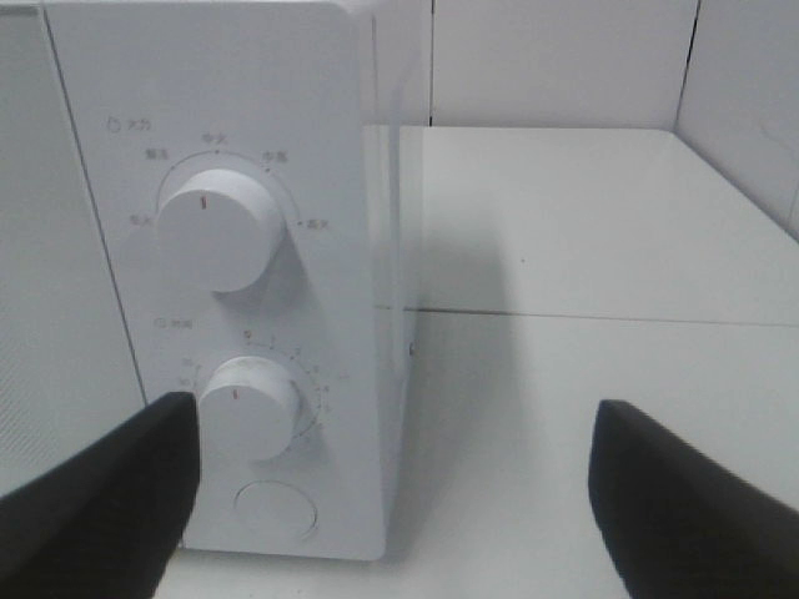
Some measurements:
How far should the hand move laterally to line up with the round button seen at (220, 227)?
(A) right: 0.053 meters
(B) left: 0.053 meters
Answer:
(B)
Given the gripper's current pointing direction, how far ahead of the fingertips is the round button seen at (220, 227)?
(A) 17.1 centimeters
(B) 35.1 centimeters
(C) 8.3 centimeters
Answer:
(C)
